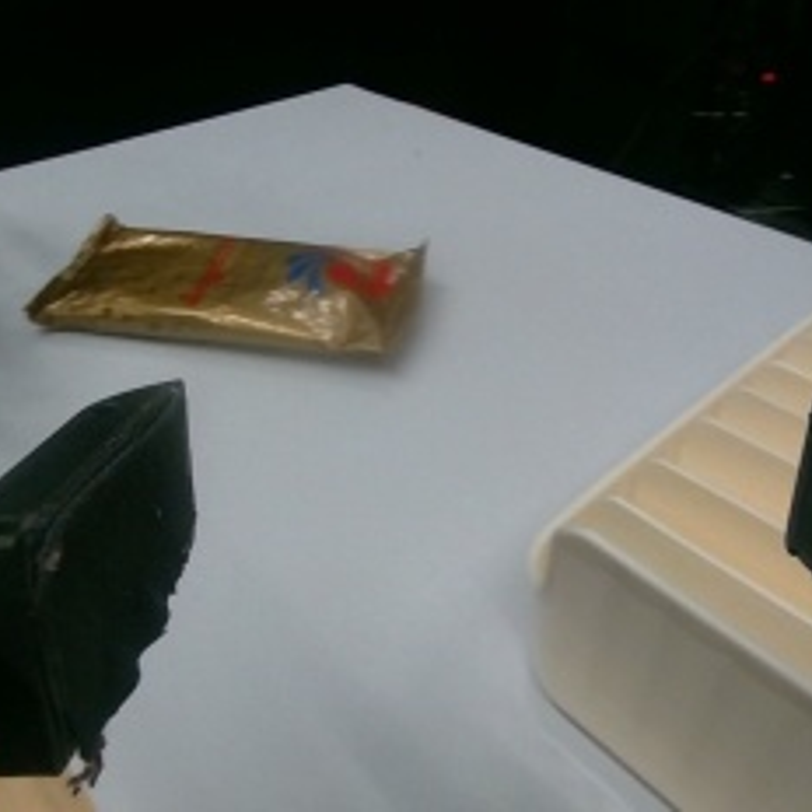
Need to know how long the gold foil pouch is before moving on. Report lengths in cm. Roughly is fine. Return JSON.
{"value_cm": 19}
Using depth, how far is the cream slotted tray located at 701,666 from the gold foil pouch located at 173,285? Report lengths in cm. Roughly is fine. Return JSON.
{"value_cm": 32}
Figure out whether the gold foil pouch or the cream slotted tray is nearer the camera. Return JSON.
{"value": "cream slotted tray"}
